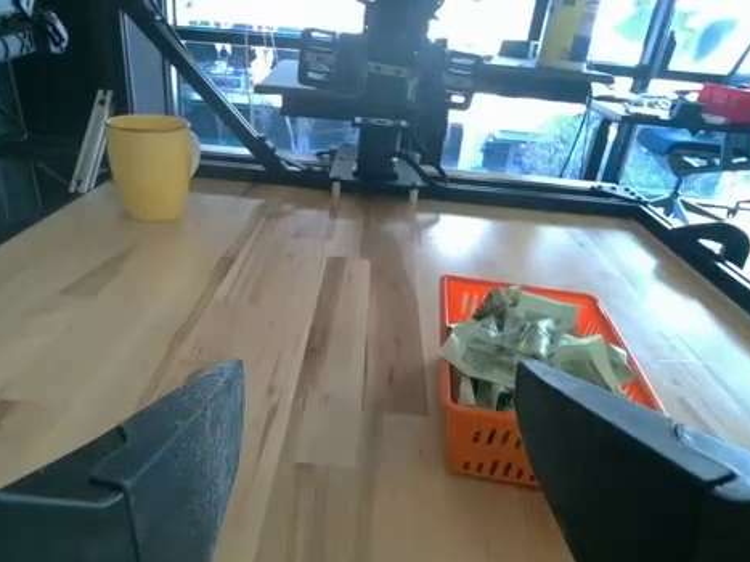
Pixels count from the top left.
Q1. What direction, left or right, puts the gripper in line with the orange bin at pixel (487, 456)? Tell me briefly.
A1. Right, I think.

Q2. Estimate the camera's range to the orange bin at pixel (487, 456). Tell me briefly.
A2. About 27.4 centimetres.

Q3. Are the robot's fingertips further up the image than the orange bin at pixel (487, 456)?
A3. Yes.

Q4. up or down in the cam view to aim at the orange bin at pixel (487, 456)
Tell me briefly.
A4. It's down.

